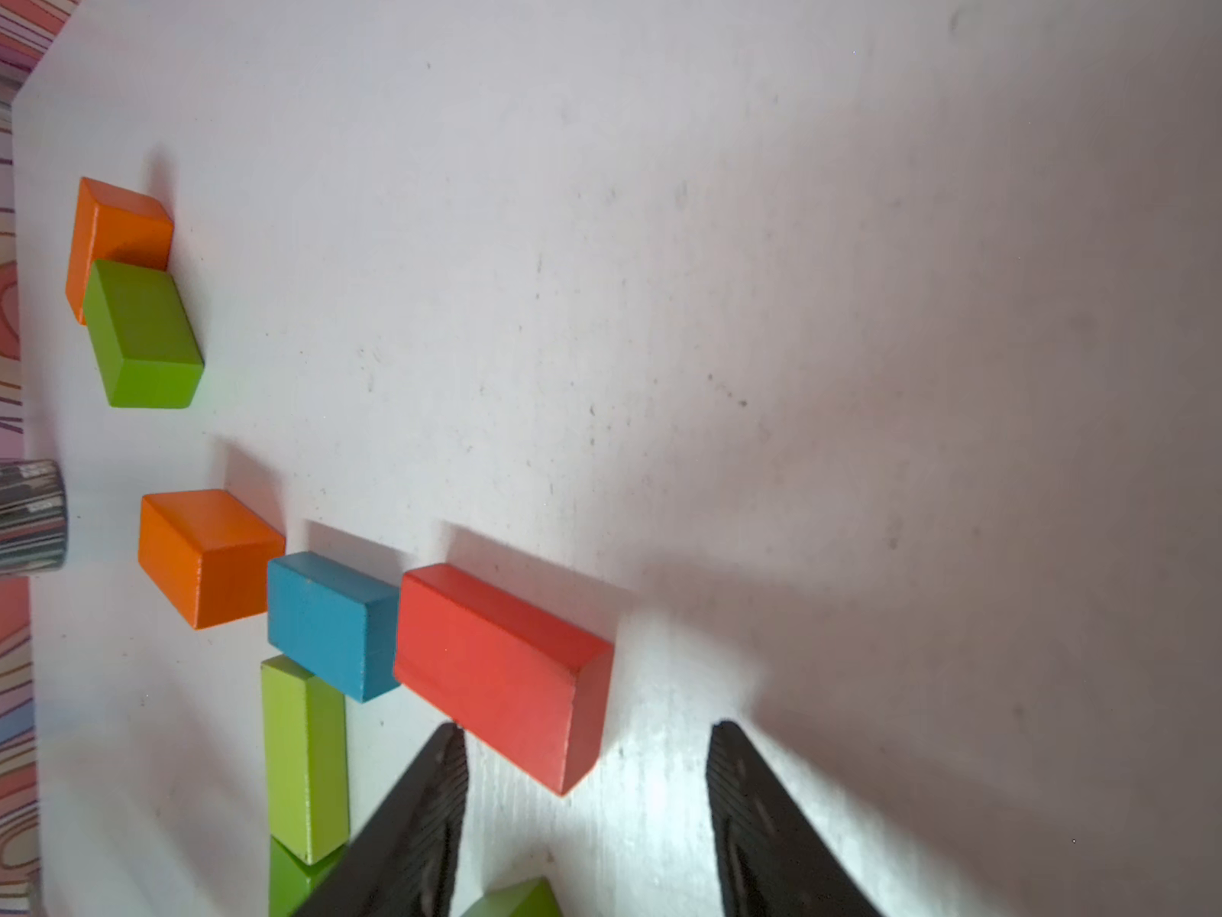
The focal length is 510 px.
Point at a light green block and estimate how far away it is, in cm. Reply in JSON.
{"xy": [140, 332], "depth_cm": 23.0}
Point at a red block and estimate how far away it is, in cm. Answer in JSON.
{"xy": [512, 670], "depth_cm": 11.7}
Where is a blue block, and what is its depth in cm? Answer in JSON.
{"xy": [334, 609], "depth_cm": 15.9}
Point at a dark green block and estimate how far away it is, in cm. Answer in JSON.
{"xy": [292, 876], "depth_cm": 18.3}
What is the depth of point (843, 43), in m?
0.089
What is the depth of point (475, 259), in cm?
14.0
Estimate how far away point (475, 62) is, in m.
0.138
